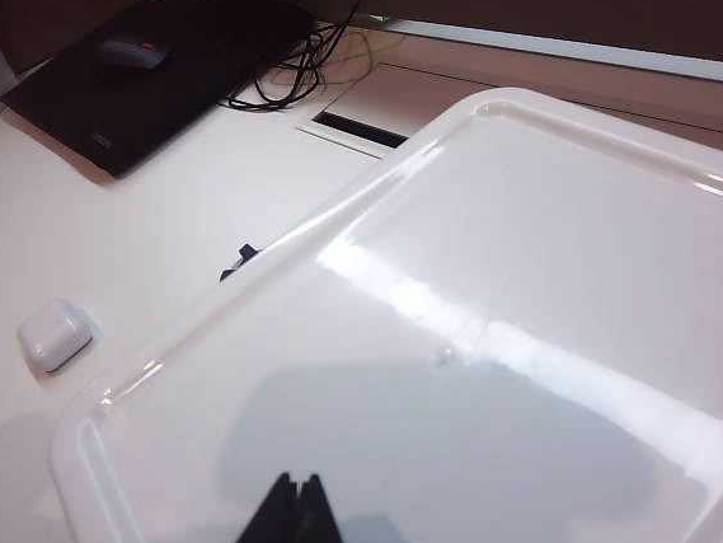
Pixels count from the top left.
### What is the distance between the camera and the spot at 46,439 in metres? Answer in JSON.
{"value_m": 0.364}

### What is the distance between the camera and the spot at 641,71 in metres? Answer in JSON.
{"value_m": 0.421}

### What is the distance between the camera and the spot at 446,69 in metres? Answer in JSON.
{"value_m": 0.504}

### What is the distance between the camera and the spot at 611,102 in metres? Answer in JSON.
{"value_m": 0.408}

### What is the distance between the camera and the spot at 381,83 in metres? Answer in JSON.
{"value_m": 0.523}

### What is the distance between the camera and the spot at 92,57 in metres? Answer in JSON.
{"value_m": 0.712}

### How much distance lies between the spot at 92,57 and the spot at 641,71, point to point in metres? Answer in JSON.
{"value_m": 0.618}

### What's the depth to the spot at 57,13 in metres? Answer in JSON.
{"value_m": 0.819}

